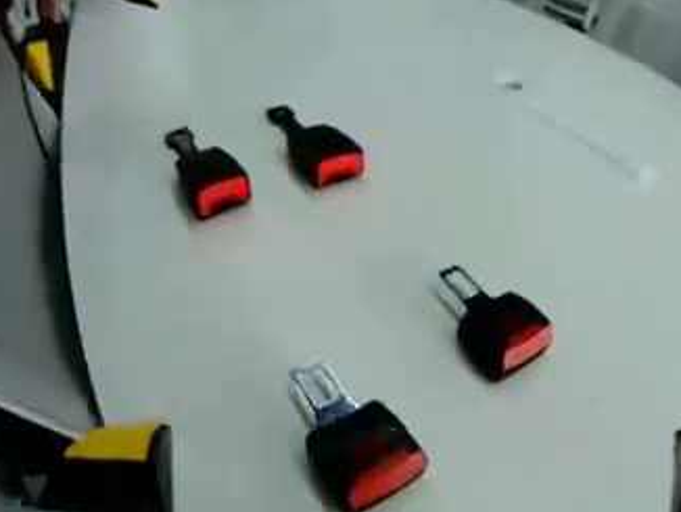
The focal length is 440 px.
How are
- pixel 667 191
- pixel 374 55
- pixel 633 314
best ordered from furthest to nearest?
pixel 374 55 → pixel 667 191 → pixel 633 314

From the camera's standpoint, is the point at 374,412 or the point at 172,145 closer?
the point at 374,412

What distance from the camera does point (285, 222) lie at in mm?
353

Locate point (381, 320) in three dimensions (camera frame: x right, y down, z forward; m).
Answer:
(0.027, 0.043, 0.291)

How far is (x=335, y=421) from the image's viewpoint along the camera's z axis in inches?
8.62

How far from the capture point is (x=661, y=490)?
0.650ft

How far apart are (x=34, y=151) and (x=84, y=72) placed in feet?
0.89

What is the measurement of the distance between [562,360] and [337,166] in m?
0.24

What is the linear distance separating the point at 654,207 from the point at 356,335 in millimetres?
386

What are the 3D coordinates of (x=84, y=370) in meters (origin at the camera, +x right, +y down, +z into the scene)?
(-0.176, 0.078, 0.257)

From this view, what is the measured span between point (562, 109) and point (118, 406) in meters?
0.65

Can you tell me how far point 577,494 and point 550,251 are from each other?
8.25 inches

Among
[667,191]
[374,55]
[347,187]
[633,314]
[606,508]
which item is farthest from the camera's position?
[374,55]

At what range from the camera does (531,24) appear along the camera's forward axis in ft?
3.20

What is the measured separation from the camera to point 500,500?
205 mm

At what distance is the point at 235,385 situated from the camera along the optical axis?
9.87 inches

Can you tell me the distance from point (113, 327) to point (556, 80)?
29.69 inches

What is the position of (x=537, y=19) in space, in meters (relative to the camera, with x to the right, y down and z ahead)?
(0.545, -0.678, 1.040)

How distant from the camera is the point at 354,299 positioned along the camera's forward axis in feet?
0.99

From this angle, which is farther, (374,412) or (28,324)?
(28,324)

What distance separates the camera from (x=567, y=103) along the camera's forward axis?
0.59 metres

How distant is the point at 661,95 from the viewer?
724 millimetres

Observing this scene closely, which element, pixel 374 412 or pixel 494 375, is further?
pixel 494 375
